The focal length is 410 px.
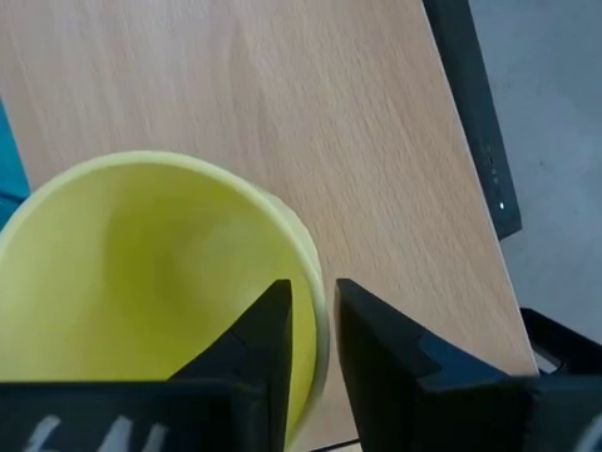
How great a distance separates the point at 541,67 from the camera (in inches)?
41.76

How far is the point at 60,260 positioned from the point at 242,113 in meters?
0.102

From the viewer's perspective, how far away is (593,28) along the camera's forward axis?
1.051 m

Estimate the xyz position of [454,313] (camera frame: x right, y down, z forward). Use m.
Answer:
(0.067, 0.038, 0.181)

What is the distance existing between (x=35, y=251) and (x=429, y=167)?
14.9 cm

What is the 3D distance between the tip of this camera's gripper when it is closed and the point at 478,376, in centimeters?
5.4

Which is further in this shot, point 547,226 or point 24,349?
point 547,226

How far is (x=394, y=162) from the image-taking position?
179 millimetres

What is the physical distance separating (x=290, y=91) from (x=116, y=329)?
4.69 inches

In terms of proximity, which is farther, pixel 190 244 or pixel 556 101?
pixel 556 101

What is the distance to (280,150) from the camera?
18.0cm

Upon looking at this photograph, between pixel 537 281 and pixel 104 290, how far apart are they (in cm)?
117.4

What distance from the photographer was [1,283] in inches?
3.59

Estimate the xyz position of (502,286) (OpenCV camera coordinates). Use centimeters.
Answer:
(8.7, 2.6, 18.0)

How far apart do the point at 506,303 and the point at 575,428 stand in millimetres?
159

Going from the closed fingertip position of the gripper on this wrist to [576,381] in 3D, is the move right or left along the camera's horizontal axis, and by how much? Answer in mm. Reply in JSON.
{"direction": "right", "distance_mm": 20}

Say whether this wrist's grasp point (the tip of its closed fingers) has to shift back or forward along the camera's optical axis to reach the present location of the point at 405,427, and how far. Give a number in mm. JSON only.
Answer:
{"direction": "back", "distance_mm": 47}

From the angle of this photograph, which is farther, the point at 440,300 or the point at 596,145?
the point at 596,145

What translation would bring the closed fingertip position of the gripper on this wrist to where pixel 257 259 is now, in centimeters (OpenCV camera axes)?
(-2.1, -0.6, 4.8)

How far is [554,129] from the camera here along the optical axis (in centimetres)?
106.7

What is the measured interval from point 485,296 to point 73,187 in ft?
0.541

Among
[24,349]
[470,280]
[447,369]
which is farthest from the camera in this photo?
[470,280]

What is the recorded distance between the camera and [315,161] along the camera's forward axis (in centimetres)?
18.0

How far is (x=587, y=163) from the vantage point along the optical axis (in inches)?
42.03

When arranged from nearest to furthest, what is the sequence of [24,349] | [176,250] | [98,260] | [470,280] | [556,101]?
[24,349] < [98,260] < [176,250] < [470,280] < [556,101]

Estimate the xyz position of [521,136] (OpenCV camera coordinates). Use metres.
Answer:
(0.564, -0.231, 1.070)

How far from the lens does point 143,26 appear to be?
0.179 meters
